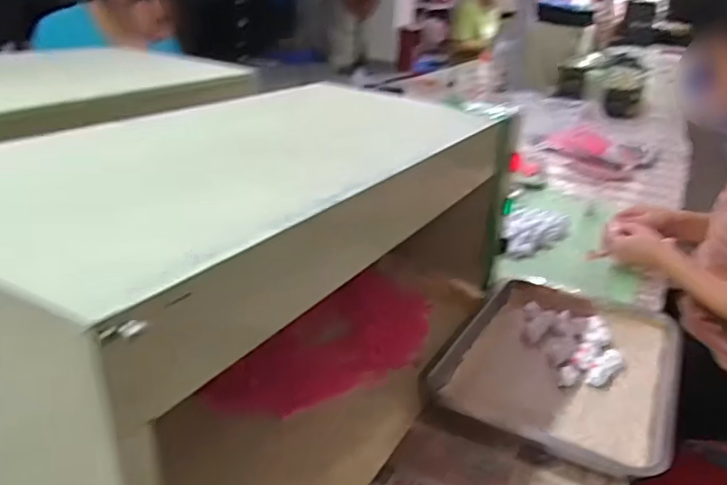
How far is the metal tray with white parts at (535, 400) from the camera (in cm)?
73.2
